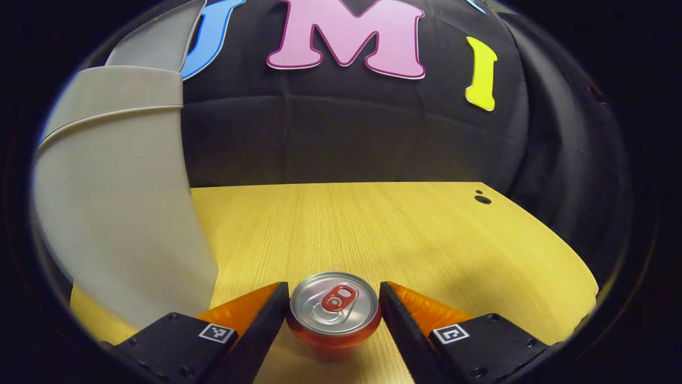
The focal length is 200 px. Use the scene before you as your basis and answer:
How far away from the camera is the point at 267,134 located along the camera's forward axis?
43.0 centimetres

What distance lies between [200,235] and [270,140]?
0.31 meters

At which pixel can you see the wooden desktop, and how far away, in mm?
[408,235], 351 mm

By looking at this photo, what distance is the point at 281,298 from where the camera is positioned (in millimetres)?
118

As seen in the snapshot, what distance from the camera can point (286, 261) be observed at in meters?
0.28

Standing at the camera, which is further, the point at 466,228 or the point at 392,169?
the point at 392,169

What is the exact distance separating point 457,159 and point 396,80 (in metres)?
0.33

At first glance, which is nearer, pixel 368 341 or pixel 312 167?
pixel 368 341

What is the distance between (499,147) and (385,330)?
2.393 feet

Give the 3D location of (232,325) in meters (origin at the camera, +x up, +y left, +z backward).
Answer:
(-0.078, 0.056, -0.071)

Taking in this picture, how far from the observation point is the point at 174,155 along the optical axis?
5.96 inches

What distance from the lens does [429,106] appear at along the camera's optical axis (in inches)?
17.24

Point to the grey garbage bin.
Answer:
[119,210]

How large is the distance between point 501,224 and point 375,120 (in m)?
0.43

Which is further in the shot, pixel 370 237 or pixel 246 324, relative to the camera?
pixel 370 237

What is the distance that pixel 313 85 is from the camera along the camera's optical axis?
0.38 meters

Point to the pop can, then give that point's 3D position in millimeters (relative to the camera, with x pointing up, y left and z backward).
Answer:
[333,307], at (-83, 4, -108)

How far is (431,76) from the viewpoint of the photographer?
38.5 centimetres

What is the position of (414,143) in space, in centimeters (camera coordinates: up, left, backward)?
(14.9, -19.6, -50.1)

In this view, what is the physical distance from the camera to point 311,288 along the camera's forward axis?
12.1 centimetres
